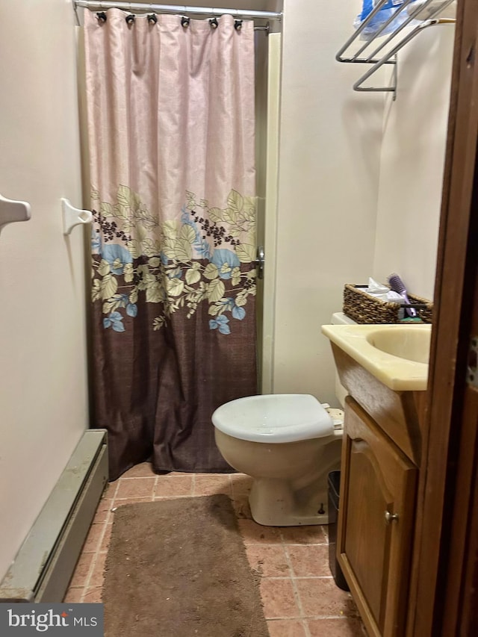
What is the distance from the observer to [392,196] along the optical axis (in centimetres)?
179

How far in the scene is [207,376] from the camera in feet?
6.66

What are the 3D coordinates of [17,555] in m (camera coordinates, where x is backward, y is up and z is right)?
(-1.13, -0.60, -0.56)

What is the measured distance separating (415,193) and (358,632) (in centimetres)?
140

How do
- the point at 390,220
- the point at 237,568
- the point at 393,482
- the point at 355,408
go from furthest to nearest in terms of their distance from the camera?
the point at 390,220, the point at 237,568, the point at 355,408, the point at 393,482

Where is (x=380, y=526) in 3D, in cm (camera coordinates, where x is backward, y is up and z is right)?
(-95, -44, 30)

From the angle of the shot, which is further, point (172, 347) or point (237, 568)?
point (172, 347)

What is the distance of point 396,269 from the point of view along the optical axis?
5.78ft

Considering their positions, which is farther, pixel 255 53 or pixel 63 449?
pixel 255 53

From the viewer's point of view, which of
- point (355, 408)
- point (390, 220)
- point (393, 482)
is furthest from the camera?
point (390, 220)

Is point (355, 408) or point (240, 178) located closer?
point (355, 408)

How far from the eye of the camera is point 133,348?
1979mm

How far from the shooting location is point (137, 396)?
2047 millimetres

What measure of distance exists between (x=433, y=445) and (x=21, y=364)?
1.02m

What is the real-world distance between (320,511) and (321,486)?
97mm

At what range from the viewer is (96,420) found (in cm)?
198

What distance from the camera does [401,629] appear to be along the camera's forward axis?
0.87 m

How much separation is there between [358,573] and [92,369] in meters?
1.34

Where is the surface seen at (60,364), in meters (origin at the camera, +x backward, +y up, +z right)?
(-1.55, -0.16, -0.61)

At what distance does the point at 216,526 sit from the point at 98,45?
191 cm

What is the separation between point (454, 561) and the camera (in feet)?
1.85

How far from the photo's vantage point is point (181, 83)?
184 centimetres

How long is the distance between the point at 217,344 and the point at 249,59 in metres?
1.19
